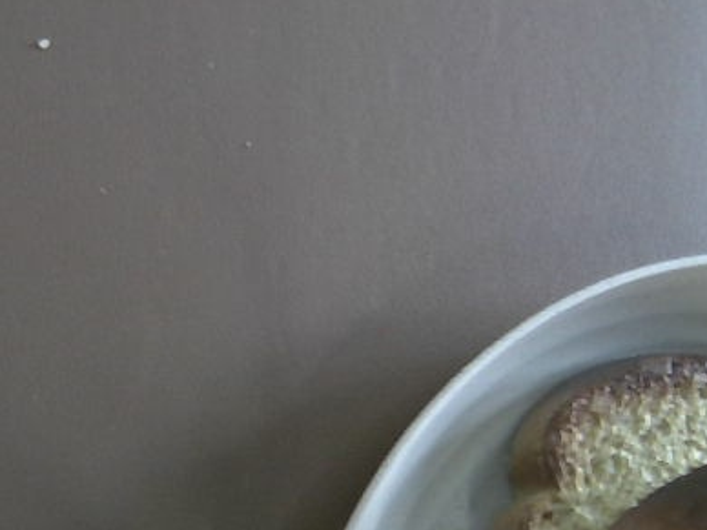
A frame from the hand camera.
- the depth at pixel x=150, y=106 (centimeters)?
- 17.8 centimeters
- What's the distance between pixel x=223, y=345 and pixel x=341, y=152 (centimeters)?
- 5.0 centimeters
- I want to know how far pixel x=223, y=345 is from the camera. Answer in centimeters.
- 17.6 centimeters
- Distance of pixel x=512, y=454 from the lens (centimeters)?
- 18.2 centimeters
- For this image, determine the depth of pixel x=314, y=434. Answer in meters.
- 0.180 meters
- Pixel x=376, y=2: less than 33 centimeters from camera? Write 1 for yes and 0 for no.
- 1
